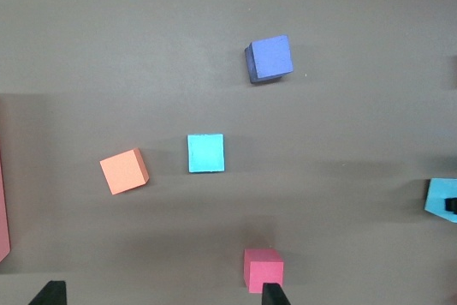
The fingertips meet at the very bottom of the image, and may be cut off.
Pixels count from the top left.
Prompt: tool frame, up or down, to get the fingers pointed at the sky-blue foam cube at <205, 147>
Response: Up

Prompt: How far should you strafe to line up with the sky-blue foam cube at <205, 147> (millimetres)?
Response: Right 41 mm

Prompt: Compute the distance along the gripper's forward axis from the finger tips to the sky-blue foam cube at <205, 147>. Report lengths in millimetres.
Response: About 388 mm

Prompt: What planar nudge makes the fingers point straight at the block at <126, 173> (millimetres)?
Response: Left 90 mm, up 14 mm

